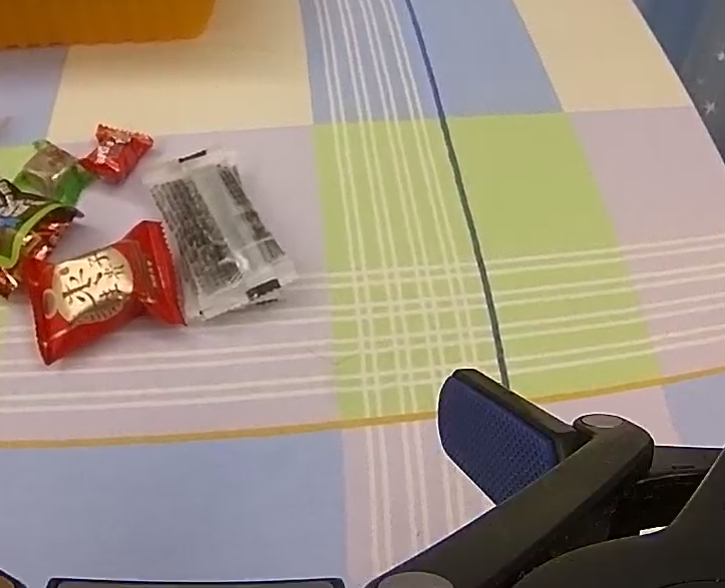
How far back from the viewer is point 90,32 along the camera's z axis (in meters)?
0.41

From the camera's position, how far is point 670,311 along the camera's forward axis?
1.164ft

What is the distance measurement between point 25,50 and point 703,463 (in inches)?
17.76

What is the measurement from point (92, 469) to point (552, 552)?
24.9 cm

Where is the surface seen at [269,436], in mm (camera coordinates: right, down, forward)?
(-37, 58, 303)

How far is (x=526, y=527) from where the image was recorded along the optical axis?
7.5cm

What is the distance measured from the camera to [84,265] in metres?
0.30

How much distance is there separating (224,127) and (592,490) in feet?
1.15

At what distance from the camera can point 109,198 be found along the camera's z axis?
0.36 m

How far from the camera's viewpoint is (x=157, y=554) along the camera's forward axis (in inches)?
10.61

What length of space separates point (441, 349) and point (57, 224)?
7.32 inches

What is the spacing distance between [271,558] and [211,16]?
33.7 centimetres

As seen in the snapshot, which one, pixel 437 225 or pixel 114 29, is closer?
pixel 437 225

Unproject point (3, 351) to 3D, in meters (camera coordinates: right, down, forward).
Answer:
(-0.158, 0.029, 0.308)

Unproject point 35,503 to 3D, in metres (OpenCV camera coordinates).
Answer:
(-0.126, 0.087, 0.272)

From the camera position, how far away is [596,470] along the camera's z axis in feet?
0.28

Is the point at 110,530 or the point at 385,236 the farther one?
the point at 385,236

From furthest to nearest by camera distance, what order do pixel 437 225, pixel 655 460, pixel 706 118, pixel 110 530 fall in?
pixel 706 118
pixel 437 225
pixel 110 530
pixel 655 460

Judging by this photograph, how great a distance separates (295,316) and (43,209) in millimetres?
125

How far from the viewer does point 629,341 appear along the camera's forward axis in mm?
344

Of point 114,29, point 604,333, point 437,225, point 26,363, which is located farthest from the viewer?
point 114,29

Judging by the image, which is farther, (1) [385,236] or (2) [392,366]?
(1) [385,236]

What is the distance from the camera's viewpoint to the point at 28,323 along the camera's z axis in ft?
1.04
